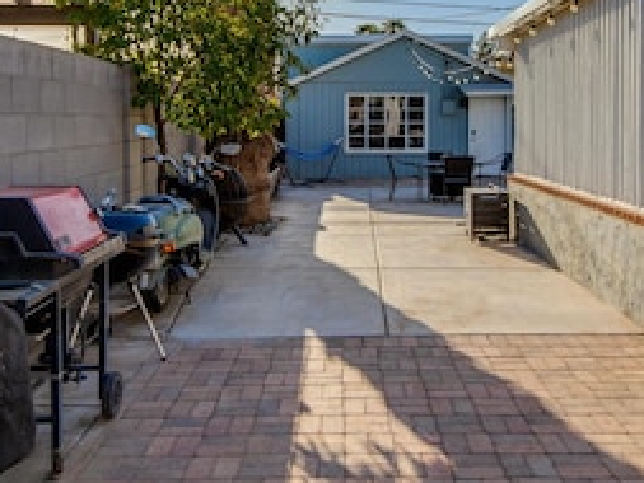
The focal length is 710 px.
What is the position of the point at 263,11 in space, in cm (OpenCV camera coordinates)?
(-65, -261, 774)

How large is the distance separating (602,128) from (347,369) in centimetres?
320

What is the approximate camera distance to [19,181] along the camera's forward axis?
4.93 metres

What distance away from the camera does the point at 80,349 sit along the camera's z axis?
14.8 ft

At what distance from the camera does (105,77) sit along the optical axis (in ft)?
21.7

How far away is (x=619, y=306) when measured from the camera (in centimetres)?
559

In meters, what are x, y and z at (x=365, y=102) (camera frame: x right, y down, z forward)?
(1.07, -3.44, 16.94)

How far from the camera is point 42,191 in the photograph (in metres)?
3.55

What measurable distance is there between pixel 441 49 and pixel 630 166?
12026 mm

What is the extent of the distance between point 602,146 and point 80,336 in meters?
4.37

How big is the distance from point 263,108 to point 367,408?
16.1 feet

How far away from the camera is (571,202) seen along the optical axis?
666 centimetres

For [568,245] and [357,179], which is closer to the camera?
[568,245]

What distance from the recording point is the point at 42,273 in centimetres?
318

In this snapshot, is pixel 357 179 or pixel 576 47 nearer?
pixel 576 47

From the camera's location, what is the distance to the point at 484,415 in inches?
153

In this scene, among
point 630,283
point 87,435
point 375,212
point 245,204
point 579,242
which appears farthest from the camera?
point 375,212

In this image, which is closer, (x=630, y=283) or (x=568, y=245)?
(x=630, y=283)

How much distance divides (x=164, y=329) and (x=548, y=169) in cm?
456

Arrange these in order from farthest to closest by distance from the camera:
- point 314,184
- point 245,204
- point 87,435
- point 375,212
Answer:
point 314,184 > point 375,212 > point 245,204 > point 87,435

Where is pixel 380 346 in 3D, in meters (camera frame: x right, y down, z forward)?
(0.41, 0.68, 4.97)

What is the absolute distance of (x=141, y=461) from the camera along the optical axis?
11.5 ft

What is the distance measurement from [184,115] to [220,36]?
0.89 m
